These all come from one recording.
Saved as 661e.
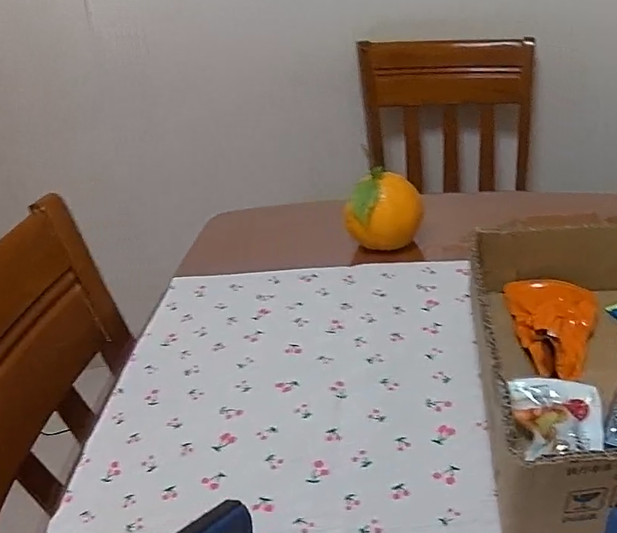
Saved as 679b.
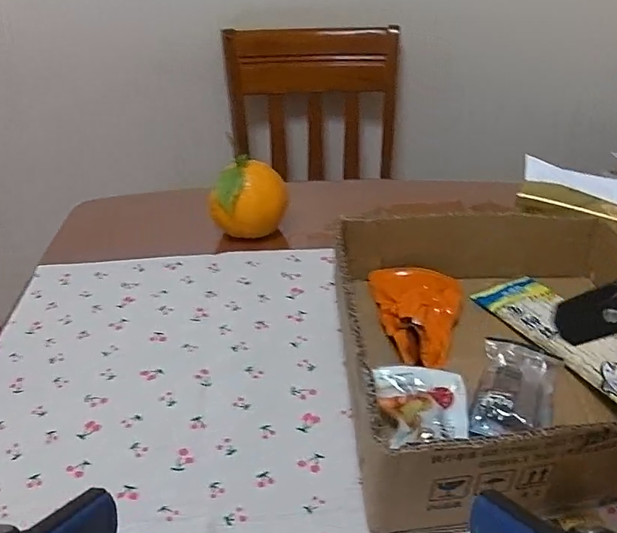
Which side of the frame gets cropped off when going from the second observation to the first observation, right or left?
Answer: Right.
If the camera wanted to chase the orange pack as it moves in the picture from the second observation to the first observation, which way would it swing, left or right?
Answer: Right.
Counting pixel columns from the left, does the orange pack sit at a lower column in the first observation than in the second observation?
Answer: No.
